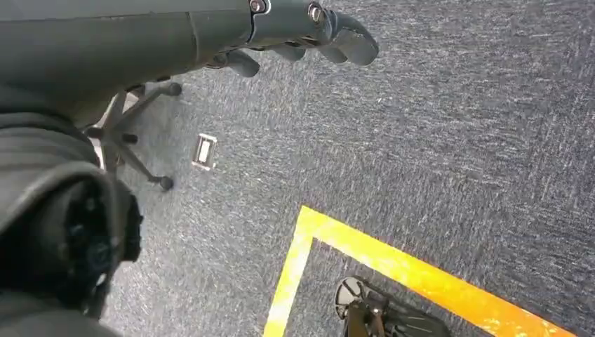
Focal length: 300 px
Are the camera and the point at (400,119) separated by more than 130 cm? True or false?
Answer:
False
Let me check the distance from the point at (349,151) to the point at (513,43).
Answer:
Approximately 31.1 cm
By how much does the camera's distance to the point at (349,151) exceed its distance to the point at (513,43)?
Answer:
Approximately 13.6 cm
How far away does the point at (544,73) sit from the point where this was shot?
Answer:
Approximately 43.0 cm
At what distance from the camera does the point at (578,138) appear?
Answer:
Approximately 40.1 cm
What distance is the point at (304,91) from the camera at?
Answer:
Approximately 67.3 cm
